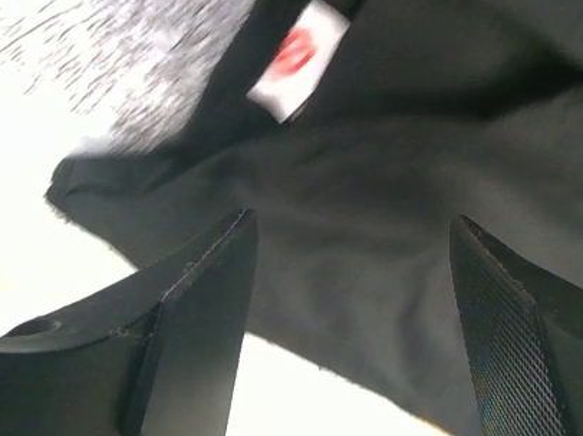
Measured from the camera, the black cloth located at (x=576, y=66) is 5.5 inches away.
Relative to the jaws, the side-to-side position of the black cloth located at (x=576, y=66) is 2.2 inches right.
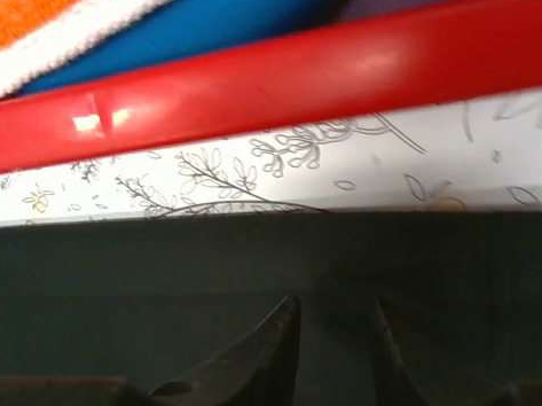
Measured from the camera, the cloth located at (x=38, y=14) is 3.0 inches away.
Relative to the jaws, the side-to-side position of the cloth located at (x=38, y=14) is 2.0 inches left.
